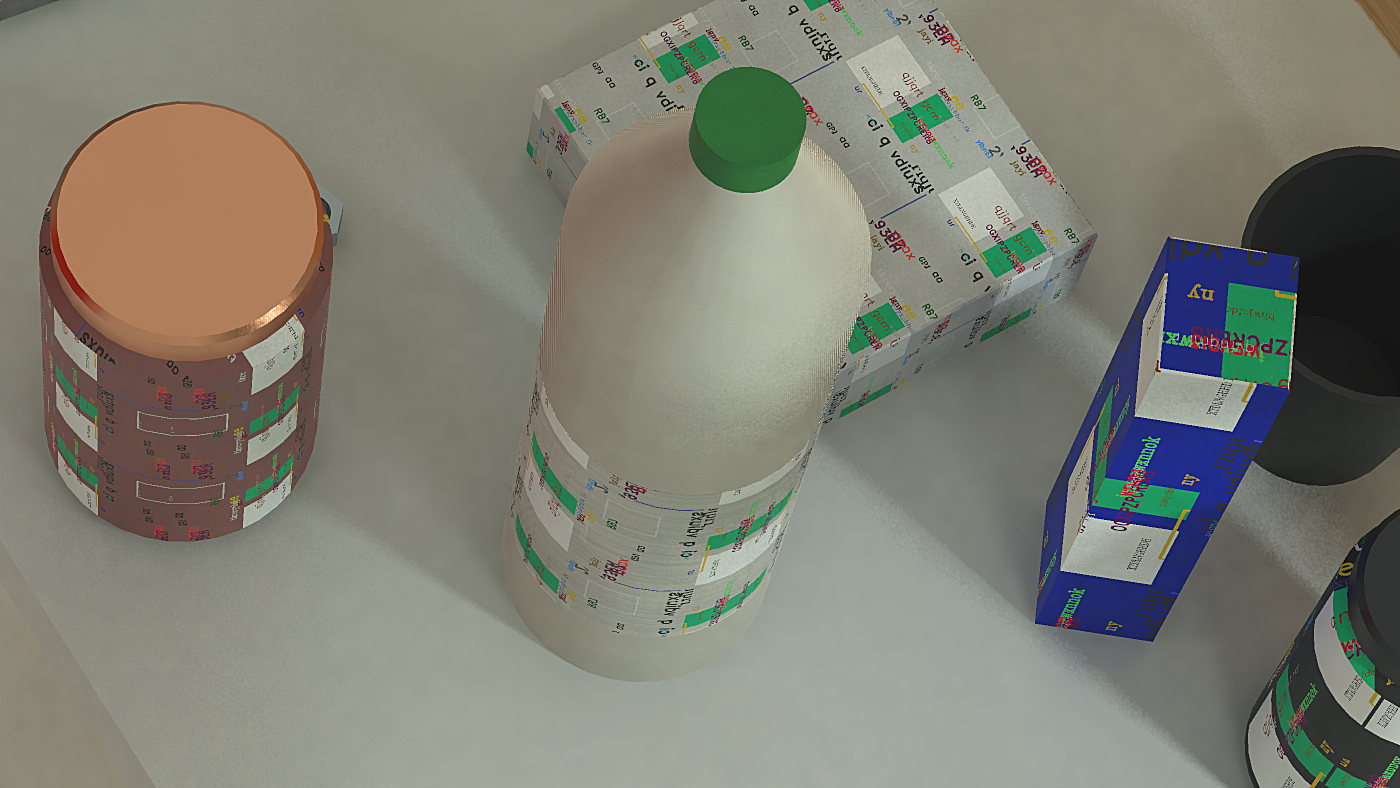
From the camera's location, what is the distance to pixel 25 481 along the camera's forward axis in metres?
1.538

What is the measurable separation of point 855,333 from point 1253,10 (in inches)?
8.61

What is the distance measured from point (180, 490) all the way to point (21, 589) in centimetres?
7.3

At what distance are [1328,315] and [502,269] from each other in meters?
0.280

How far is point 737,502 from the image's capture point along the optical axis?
4.612ft

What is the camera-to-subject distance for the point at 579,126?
1561mm

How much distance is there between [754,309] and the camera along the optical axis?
4.291 feet

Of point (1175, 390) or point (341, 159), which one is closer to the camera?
point (1175, 390)

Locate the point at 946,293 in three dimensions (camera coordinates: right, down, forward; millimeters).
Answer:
(80, -33, 1551)

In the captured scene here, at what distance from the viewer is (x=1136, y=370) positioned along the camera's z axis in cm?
141.5

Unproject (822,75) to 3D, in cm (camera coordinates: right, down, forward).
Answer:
(4.1, -10.6, 157.9)

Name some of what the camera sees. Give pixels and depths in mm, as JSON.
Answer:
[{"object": "jar", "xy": [183, 320], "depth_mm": 1402}, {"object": "cup", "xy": [1337, 313], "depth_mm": 1607}]

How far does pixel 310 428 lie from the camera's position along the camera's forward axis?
59.77 inches

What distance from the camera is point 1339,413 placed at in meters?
1.511

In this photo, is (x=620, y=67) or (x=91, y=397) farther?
(x=620, y=67)

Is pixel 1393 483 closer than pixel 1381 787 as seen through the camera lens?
No

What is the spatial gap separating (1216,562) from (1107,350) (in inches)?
3.26

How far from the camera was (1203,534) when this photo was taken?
147.5 cm
